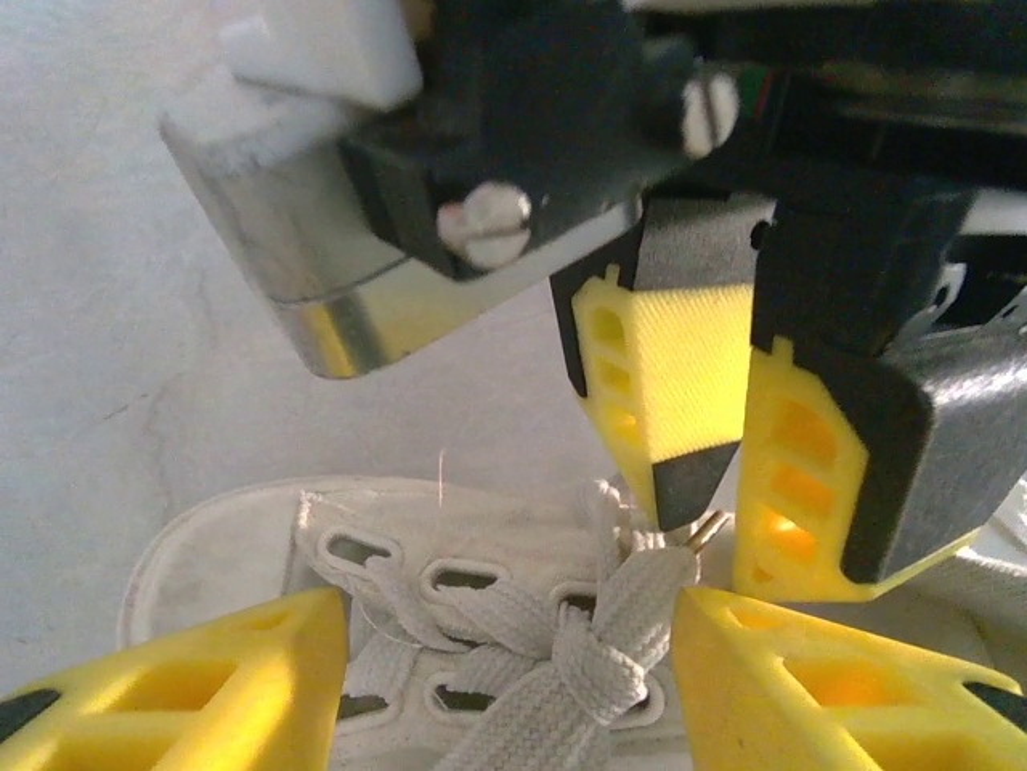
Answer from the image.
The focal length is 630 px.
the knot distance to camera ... 113 millimetres.
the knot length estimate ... 18 millimetres.
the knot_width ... 11 millimetres.
